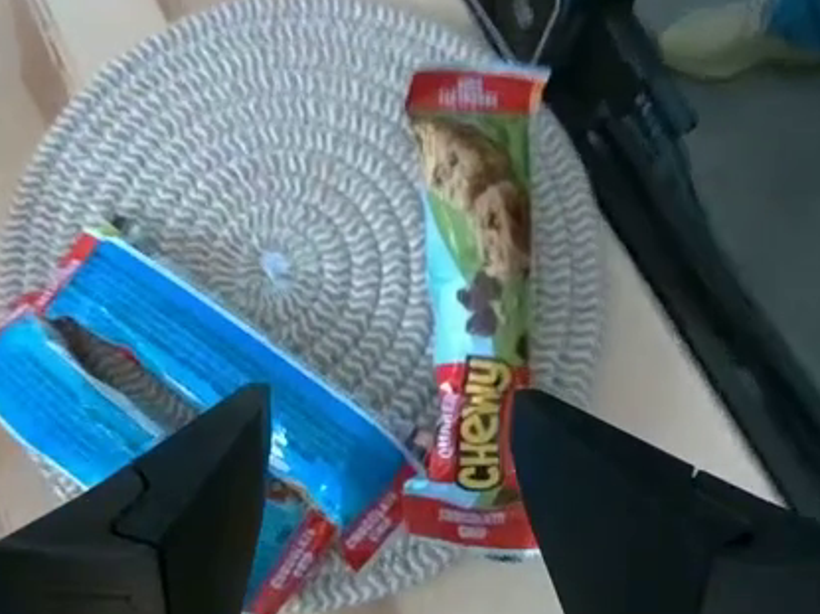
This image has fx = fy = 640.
What lateral correction lines the TCP up with the blue bar at pixel 220,368? (in centimeters)
left 4.7
How far off are the gripper fingertips from the green bar at pixel 471,305? (in centimeters)
7.3
How much does the wrist need to advance for the fingertips to be even with the blue bar at pixel 220,368? (in centimeters)
7.2
